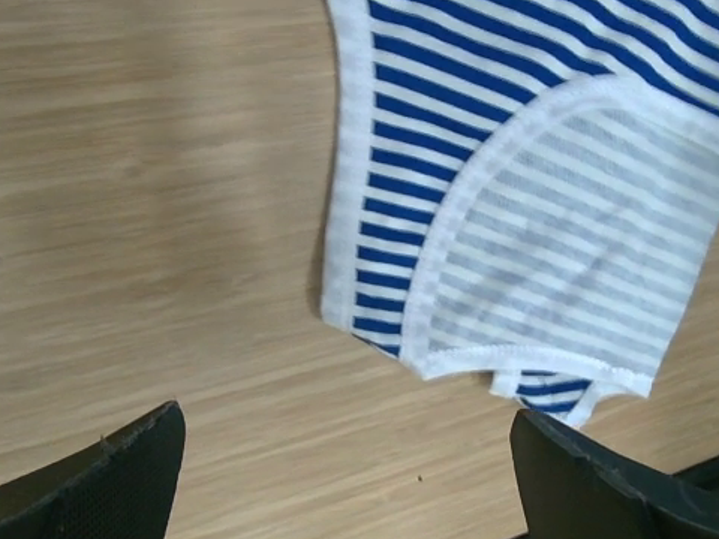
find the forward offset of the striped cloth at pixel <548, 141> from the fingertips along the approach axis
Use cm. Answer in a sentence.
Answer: To be level with the striped cloth, the gripper must still advance 12.8 centimeters.
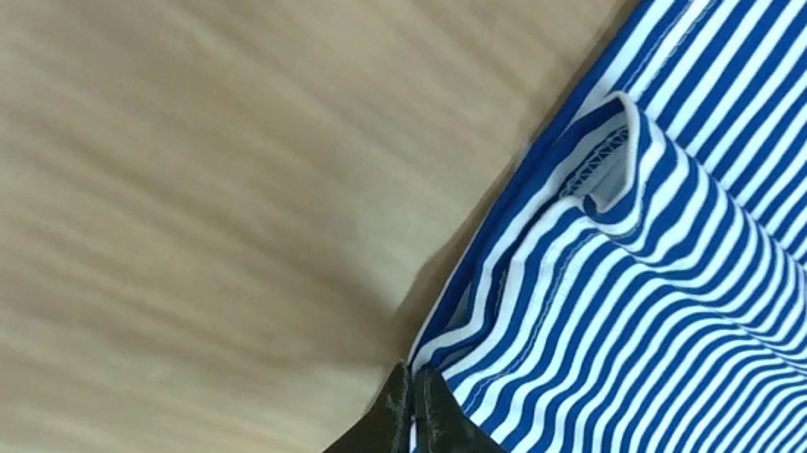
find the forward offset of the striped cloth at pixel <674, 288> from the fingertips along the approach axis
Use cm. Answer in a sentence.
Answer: To be level with the striped cloth, the gripper must still advance 3.4 centimeters.
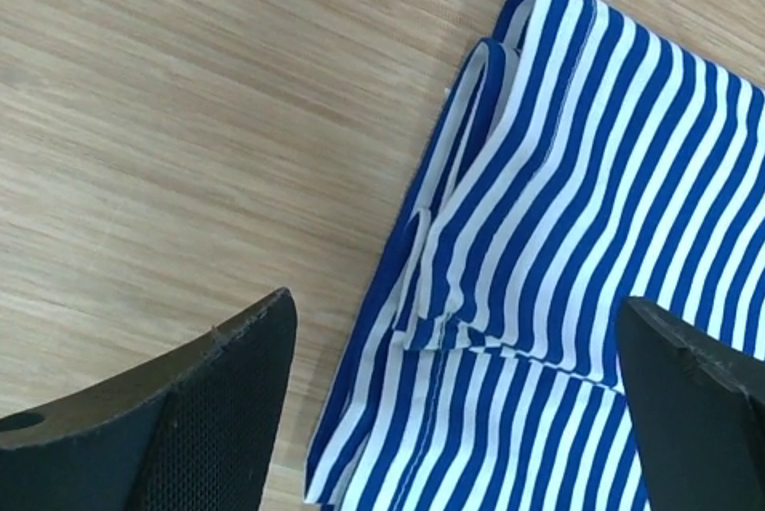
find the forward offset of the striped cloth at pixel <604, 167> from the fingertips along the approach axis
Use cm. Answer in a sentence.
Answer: To be level with the striped cloth, the gripper must still advance 5.7 centimeters.
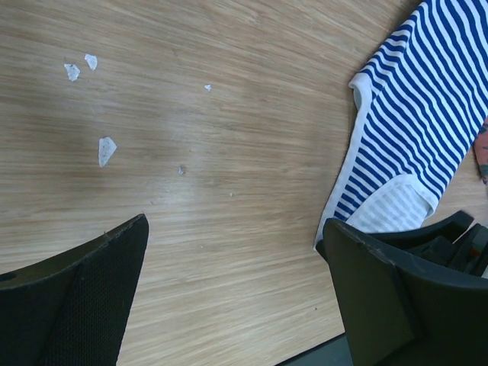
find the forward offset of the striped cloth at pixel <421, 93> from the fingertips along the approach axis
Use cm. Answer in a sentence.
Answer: To be level with the striped cloth at pixel <421, 93>, the gripper must still advance 18.1 centimeters.
